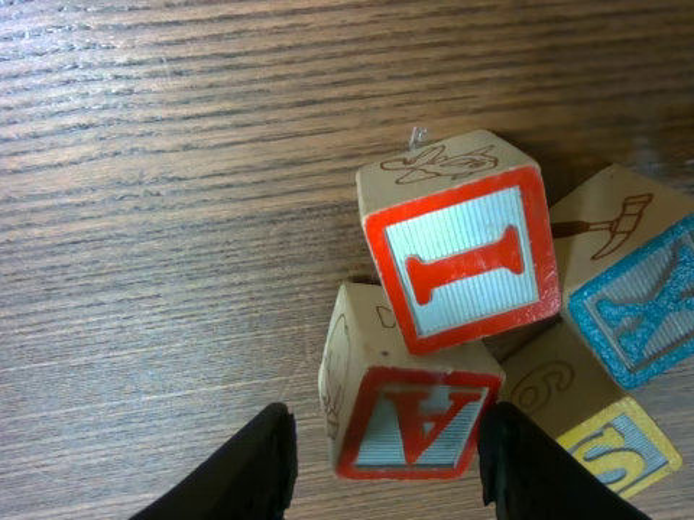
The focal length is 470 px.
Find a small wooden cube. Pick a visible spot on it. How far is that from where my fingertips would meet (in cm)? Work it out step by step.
Where the fingertips would meet: at (389, 427), depth ≈ 9.5 cm
Small wooden cube: at (453, 201), depth ≈ 7.5 cm
Forward = object depth - fingertip depth = 7.5 - 9.5 = -2.0 cm
Right of the fingertips ≈ 1.0 cm
Down from the fingertips ≈ -4.3 cm
Total distance = √(forward² + right² + down²) = √((-2.0)² + 1.0² + (-4.3)²) = 4.8 cm
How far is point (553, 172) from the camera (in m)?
0.107
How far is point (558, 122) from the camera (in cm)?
10.2
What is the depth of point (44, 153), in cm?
9.5
